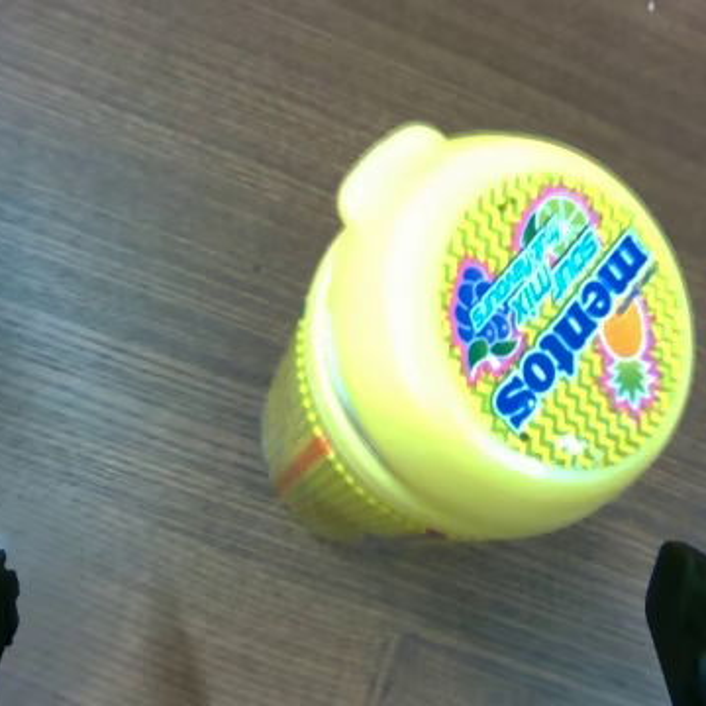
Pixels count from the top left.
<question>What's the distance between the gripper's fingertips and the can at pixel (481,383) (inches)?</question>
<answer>1.6 inches</answer>
